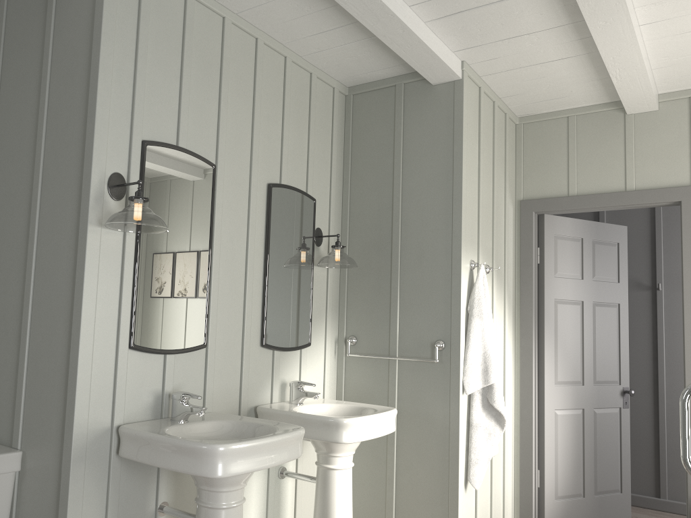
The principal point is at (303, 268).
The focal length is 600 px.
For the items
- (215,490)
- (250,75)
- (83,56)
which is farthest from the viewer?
(250,75)

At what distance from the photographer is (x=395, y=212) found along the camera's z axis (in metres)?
3.44

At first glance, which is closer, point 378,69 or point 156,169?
point 156,169

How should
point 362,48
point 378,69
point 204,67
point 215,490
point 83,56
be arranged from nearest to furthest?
1. point 215,490
2. point 83,56
3. point 204,67
4. point 362,48
5. point 378,69

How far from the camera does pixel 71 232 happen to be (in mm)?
2256

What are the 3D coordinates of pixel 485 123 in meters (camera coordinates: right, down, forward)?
(1.10, -0.88, 3.59)

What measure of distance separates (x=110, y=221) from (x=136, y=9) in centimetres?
92

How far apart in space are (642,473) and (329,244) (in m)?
3.21

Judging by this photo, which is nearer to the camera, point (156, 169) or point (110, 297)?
point (110, 297)

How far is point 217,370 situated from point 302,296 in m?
0.73

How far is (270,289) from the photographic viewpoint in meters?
3.04

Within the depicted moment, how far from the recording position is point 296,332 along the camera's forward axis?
10.5ft

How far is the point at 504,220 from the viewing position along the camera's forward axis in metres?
3.86

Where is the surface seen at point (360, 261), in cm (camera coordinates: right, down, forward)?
(34, -4, 356)

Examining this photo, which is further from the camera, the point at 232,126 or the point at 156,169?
the point at 232,126

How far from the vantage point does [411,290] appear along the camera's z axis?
3345mm

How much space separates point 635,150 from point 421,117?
1.41 metres

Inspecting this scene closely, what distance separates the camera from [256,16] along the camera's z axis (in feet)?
9.48

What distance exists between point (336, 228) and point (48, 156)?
172cm

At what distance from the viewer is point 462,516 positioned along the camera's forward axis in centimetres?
311

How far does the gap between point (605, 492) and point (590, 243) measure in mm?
1699

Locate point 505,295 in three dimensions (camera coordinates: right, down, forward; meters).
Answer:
(1.29, 0.18, 3.81)

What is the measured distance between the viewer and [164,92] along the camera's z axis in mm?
2511
